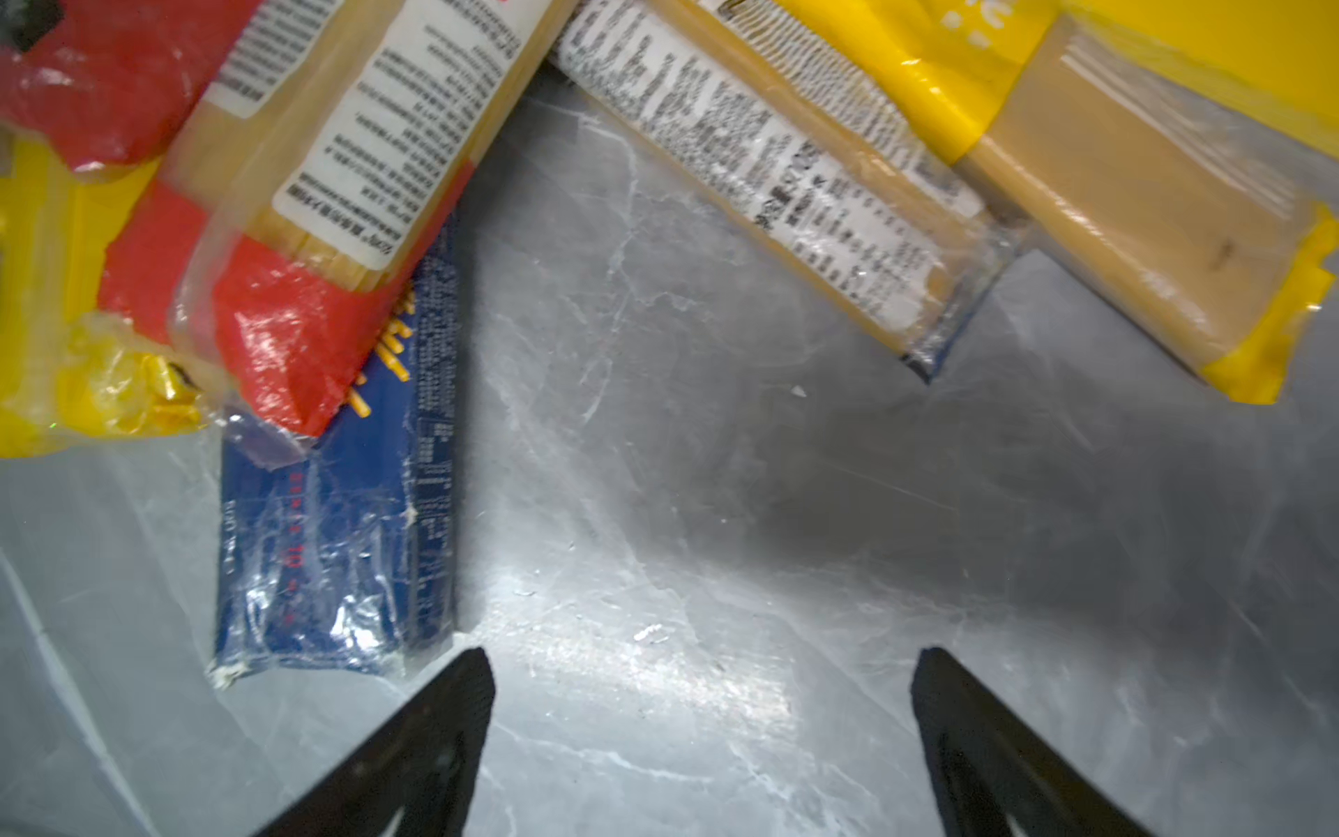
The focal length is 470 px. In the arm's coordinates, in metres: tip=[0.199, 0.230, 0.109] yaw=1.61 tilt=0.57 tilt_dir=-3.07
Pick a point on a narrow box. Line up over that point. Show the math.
Narrow box: pixel (333, 522)
Going straight down, the gripper lands at: (698, 559)
Error right in the image ≈ -0.126 m
Error up in the image ≈ 0.019 m
Image right, in the arm's axes = (cos(yaw), sin(yaw)) = (cos(1.61), sin(1.61)) = (-0.039, 0.999)
Image up, in the arm's axes = (-sin(yaw), cos(yaw)) = (-0.999, -0.039)
Move = error right · image right + error up · image up = -0.126 · (-0.039, 0.999) + 0.019 · (-0.999, -0.039) = (-0.014, -0.127) m
Target = tip + move = (0.199, 0.230) + (-0.014, -0.127) = (0.185, 0.103) m
Length of the move = √((-0.014)² + (-0.127)²) = 0.128 m
Lined up before the move (within 0.02 m)? 0.128 ≥ 0.02, so no
